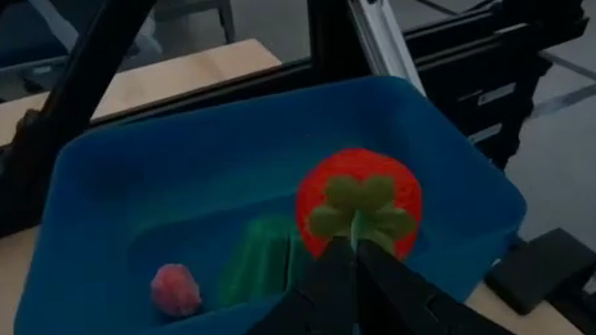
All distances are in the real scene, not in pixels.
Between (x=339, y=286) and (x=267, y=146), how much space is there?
168 mm

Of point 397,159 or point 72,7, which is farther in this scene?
point 72,7

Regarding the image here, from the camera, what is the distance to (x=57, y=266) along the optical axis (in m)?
0.166

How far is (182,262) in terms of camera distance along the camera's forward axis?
222 millimetres

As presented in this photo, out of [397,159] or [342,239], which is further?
[397,159]

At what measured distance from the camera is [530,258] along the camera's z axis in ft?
0.659

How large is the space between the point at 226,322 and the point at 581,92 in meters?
1.713

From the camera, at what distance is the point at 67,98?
241 mm

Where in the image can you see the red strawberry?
(357,201)

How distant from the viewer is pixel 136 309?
0.200m

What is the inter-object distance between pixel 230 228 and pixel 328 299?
0.563 feet

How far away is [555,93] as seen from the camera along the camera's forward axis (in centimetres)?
147.1

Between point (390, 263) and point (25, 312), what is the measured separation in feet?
0.406

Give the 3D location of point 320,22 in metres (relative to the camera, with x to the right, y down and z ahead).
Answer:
(0.015, -0.093, 0.273)

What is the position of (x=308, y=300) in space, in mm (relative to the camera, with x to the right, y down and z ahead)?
(2, 23, 70)

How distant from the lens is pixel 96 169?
21.0 centimetres

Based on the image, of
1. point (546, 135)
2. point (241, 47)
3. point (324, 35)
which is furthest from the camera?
point (546, 135)

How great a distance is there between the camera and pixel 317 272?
8.3 centimetres
